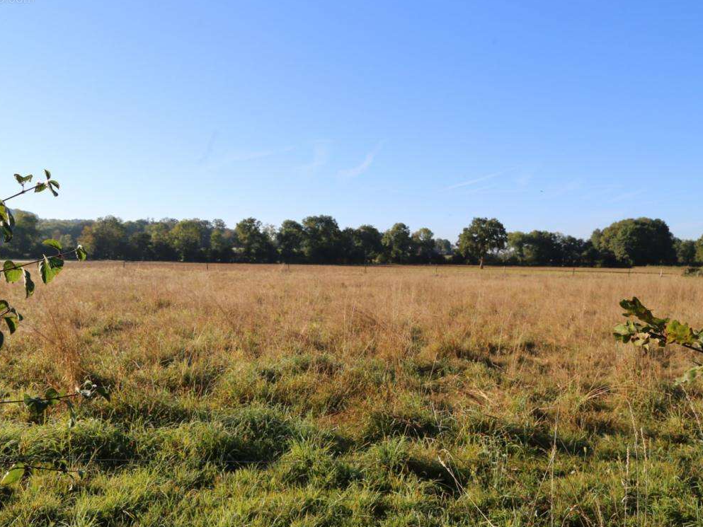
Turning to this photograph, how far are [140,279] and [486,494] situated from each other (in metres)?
15.4

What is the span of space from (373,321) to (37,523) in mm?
5435

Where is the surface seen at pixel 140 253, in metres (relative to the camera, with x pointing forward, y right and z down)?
(60.81, -32.73, -1.49)

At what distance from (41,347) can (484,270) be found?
45.4m

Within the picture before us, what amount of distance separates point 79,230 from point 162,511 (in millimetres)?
77848

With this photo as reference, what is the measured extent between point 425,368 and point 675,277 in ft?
56.9

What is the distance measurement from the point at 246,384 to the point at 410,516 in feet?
8.13

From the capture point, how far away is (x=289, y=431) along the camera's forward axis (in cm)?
377

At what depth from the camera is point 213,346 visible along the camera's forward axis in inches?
234

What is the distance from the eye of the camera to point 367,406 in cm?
426

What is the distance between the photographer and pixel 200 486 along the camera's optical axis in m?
3.10

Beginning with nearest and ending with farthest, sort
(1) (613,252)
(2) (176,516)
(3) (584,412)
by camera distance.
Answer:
(2) (176,516), (3) (584,412), (1) (613,252)

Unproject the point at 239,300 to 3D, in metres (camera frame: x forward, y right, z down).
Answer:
(9.13, -2.58, 0.87)

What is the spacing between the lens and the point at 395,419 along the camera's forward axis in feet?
13.1

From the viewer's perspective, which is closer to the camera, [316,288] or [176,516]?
[176,516]

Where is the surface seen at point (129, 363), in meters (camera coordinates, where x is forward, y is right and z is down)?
(5.17, -2.92, 1.31)

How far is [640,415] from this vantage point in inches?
176

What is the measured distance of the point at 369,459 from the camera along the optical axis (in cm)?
344

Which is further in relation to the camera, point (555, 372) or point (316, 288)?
point (316, 288)

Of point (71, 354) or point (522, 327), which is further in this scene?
point (522, 327)

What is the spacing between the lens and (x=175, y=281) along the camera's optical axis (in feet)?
45.9

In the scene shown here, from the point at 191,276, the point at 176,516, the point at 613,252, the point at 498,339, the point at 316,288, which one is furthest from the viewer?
the point at 613,252

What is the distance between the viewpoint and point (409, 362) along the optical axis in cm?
558
